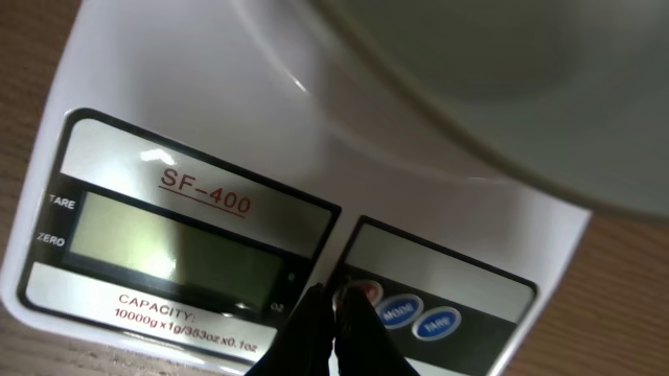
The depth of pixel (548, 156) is 100 millimeters.
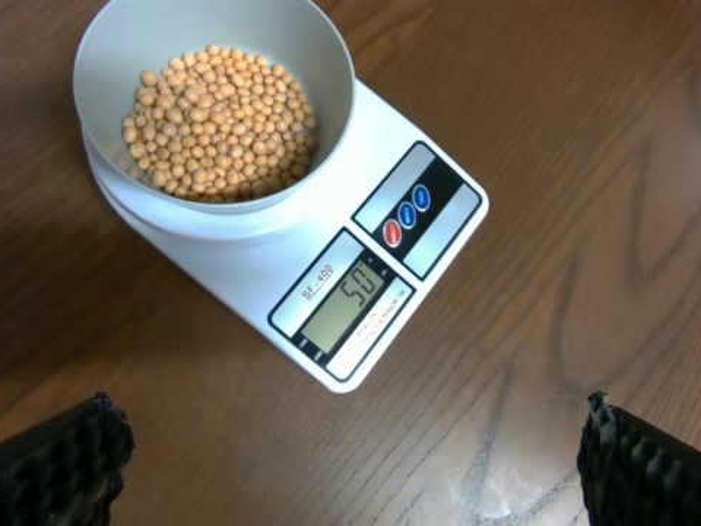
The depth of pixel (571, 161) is 328 millimeters.
